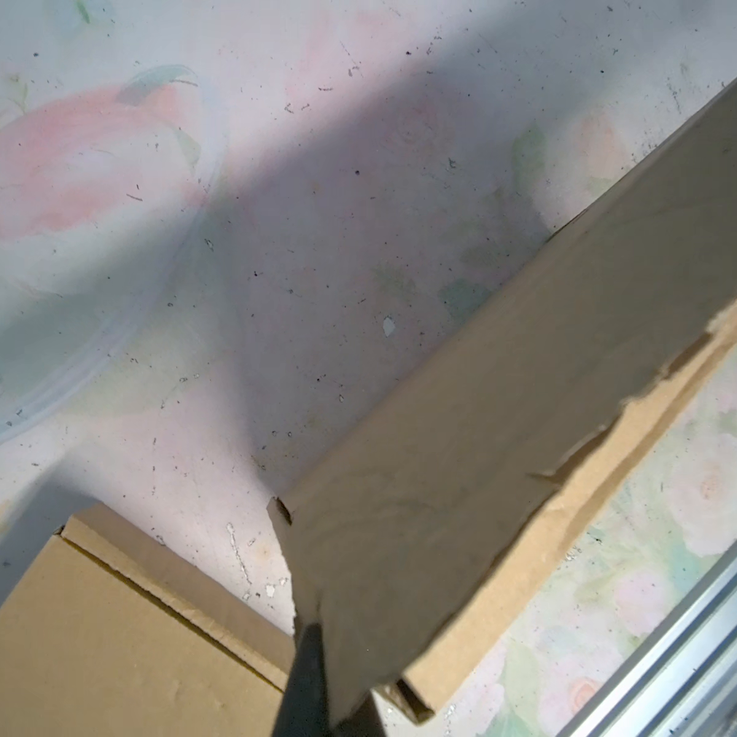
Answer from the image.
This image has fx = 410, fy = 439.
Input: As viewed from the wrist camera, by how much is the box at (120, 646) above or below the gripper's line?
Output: 122 mm down.
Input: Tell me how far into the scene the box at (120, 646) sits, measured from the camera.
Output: Approx. 223 mm.
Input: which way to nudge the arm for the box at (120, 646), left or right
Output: Left.
